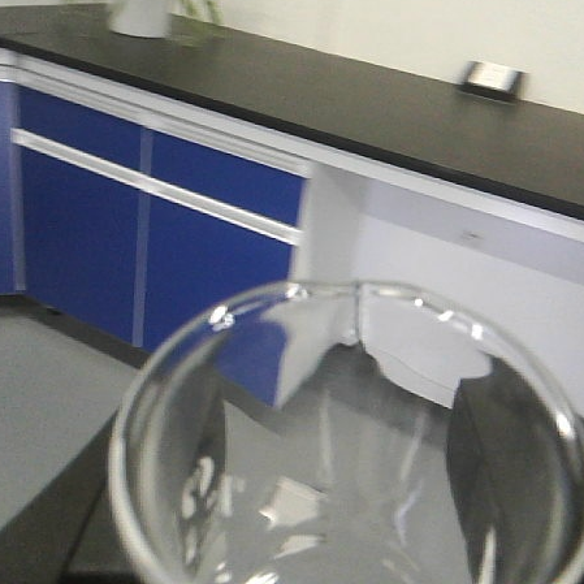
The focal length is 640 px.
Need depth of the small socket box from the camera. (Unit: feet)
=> 5ft
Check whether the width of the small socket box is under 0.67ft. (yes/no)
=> yes
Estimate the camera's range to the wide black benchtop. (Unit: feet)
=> 5ft
